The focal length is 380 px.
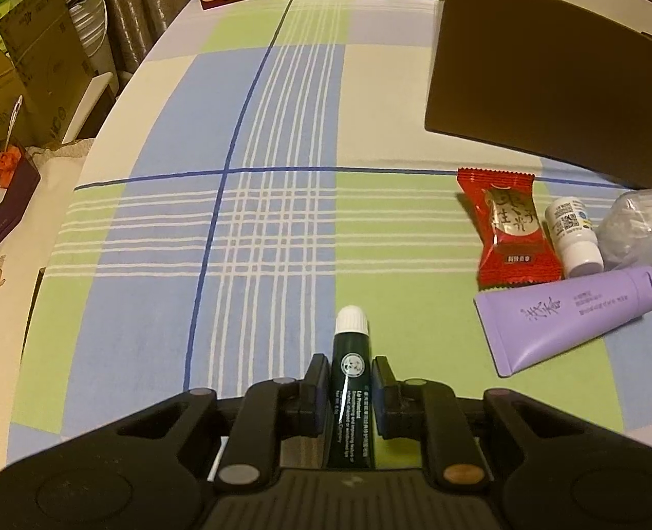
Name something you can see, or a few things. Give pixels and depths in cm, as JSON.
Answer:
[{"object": "tablecloth", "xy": [267, 233], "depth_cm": 21.7}, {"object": "dark green lip-balm tube", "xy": [351, 382], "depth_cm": 12.5}]

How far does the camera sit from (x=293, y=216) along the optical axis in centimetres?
22.2

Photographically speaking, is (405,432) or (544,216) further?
(544,216)

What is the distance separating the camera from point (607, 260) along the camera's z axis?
0.178 metres

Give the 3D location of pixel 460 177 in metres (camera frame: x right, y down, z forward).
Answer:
(0.079, -0.053, 0.214)

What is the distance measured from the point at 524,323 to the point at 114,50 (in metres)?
1.656

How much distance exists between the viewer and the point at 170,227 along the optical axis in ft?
0.732

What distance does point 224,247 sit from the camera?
8.43 inches

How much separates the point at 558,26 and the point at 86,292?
32.0cm

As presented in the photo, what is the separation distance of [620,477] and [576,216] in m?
0.179

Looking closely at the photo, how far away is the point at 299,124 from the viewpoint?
0.264m

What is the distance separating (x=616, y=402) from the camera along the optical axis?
0.152 metres

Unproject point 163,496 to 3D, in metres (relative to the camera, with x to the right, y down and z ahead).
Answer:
(-0.028, 0.038, 0.052)

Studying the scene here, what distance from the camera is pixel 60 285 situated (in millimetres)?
207

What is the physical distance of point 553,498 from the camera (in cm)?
4.6

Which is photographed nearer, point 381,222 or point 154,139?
point 381,222

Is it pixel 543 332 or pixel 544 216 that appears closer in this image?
pixel 543 332

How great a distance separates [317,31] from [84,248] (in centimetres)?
29.9
